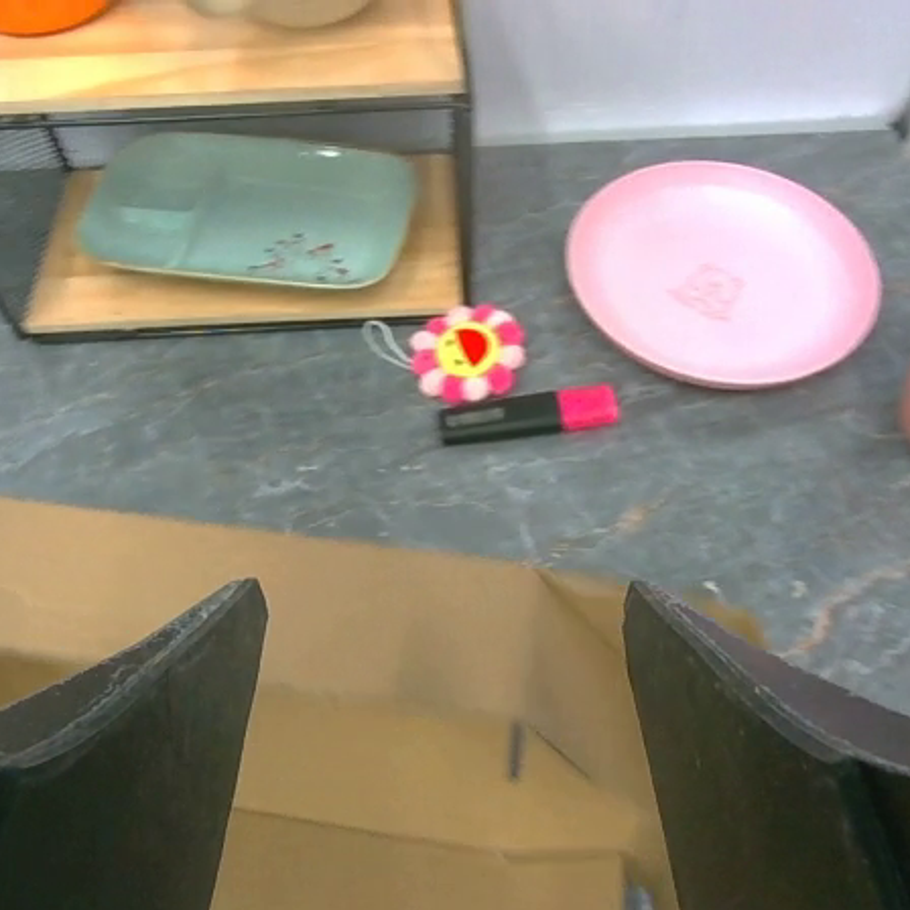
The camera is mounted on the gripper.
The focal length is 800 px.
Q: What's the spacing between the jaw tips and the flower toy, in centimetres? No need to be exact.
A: About 36 centimetres.
